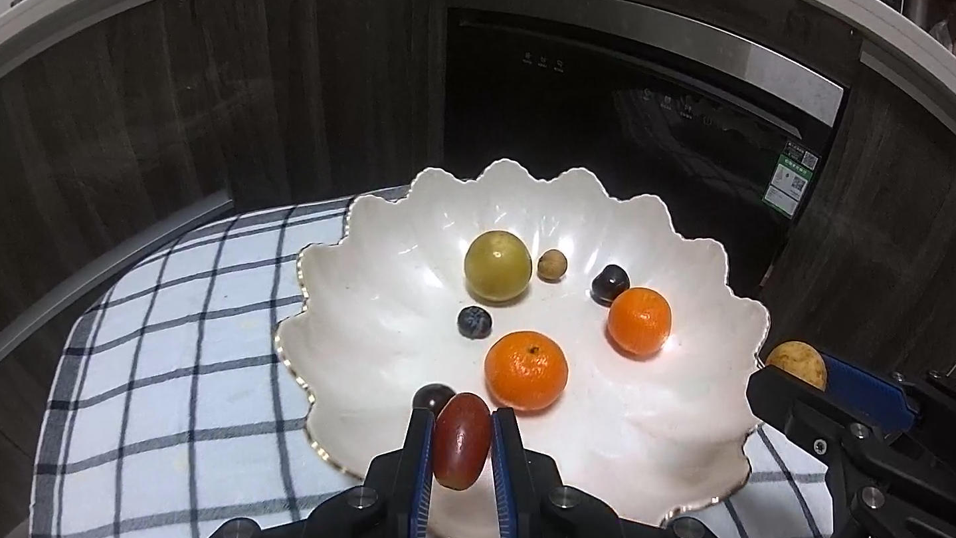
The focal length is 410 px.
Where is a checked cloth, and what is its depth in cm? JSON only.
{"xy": [155, 397], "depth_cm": 22.4}
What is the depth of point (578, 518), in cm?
7.1
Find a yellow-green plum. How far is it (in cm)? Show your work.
Pixel: (497, 265)
Opposite edges: (498, 230), (498, 306)
Apparent size = 306 − 230 = 76 px
Physical size ≈ 5.3 cm
Distance = focal length × physical size ÷ apparent size = 410 × 5.3 ÷ 76 = 28.6 cm
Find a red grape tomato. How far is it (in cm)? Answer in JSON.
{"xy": [462, 440], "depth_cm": 11.5}
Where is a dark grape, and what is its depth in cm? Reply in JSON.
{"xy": [432, 395], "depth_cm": 21.3}
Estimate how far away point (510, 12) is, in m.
0.481
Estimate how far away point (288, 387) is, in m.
0.246
